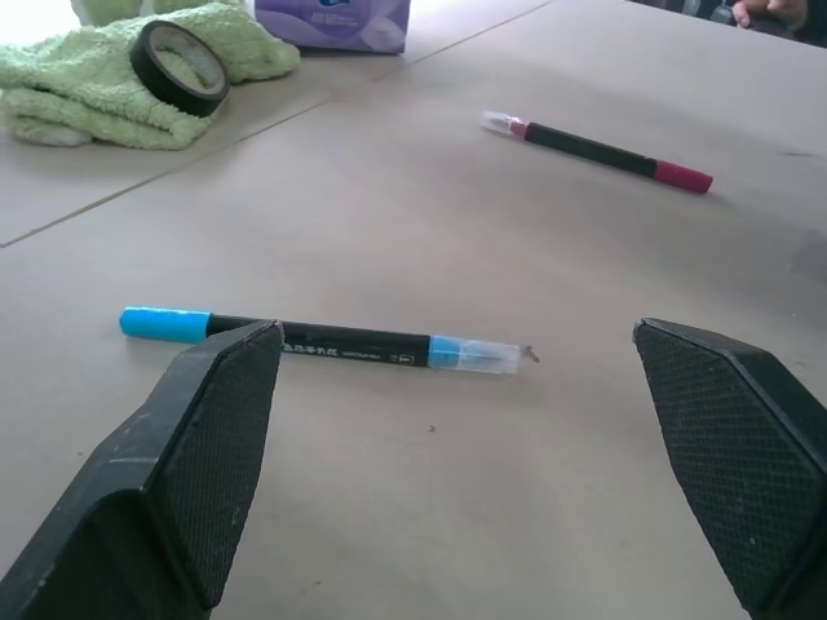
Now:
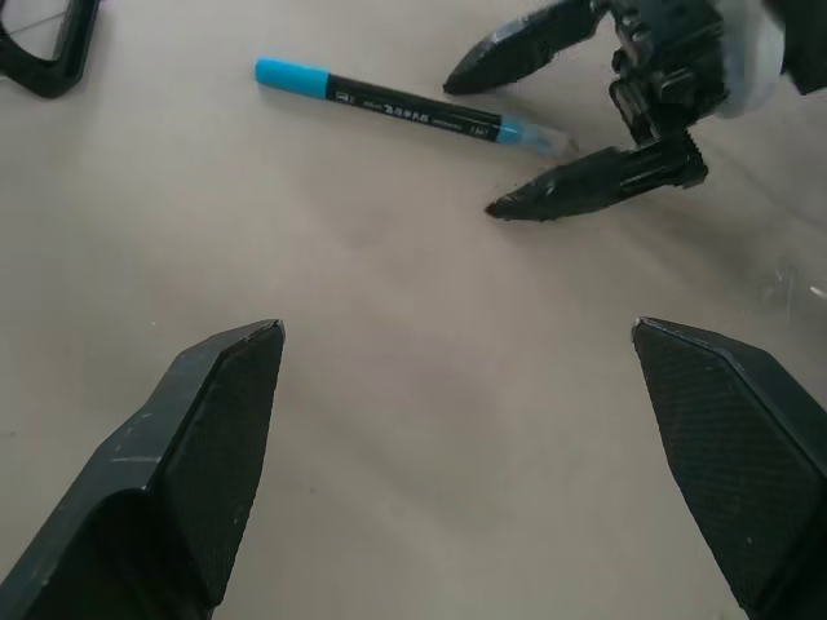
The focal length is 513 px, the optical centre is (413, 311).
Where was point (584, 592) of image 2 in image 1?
out of view
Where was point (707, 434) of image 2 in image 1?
on the gripper
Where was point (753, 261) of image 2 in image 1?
hidden
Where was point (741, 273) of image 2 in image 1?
hidden
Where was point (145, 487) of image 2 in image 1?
on the gripper
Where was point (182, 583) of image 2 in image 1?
on the gripper
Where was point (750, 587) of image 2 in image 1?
on the gripper
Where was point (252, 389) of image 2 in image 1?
on the gripper
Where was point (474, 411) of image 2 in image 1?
out of view
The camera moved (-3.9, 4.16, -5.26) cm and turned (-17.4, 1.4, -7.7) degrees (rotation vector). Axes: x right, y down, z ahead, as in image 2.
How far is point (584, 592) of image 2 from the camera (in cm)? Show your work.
Match in image 1: out of view, so can't triangulate
Estimated depth ~ 14.5 cm
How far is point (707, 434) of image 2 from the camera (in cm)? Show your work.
Match in image 1: it moves with the camera, so can't triangulate
Estimated depth ~ 7.6 cm
